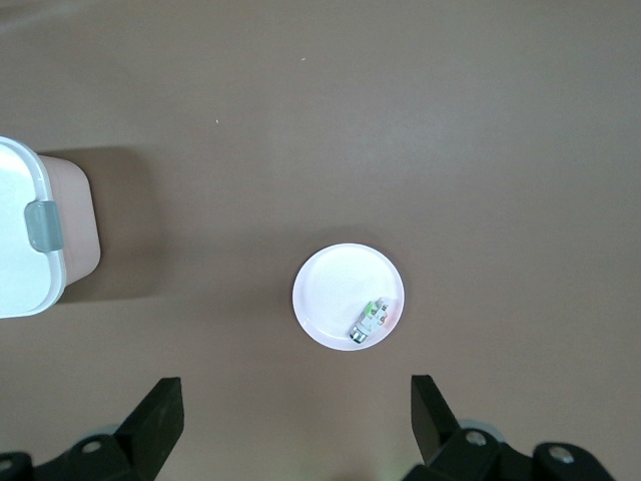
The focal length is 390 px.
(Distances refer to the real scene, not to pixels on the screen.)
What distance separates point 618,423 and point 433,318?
0.39 meters

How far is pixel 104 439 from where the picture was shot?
4.24 inches

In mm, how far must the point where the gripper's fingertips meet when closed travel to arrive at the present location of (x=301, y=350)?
531

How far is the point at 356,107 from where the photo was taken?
61.1 cm

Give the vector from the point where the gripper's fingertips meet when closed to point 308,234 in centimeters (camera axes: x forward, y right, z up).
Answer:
(48.2, -1.2, 7.2)

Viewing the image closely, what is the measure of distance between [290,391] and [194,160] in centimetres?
43.1

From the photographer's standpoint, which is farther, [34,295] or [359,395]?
[359,395]

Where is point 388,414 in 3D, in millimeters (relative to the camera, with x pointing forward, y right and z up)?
(694, 117, -310)

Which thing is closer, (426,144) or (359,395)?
(426,144)

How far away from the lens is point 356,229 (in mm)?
642

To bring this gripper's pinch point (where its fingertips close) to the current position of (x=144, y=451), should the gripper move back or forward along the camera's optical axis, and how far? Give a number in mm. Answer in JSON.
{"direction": "back", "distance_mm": 46}

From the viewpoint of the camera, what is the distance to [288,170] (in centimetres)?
62.9

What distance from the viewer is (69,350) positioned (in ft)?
2.27

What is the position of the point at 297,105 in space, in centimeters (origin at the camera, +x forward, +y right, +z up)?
(61.3, -3.9, 21.6)

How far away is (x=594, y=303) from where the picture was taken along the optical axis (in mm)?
650

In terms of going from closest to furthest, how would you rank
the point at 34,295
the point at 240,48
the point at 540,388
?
the point at 34,295
the point at 240,48
the point at 540,388

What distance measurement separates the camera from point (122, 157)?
0.63m

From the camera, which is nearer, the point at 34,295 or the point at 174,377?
the point at 34,295

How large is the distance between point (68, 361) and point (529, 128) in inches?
34.80

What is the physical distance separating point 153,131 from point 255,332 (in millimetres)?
374

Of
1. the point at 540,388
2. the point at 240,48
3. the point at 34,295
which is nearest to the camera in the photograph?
the point at 34,295

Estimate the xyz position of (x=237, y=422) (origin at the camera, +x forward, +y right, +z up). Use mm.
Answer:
(704, -155, -329)

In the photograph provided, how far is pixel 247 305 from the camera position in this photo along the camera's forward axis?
26.30 inches

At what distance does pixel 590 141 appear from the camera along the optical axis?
60.9cm

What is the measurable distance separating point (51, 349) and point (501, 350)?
79.8cm

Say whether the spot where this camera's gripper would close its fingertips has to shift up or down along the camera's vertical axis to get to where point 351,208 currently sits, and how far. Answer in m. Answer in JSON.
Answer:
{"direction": "up", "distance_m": 0.114}

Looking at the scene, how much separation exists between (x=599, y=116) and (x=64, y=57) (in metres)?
0.85
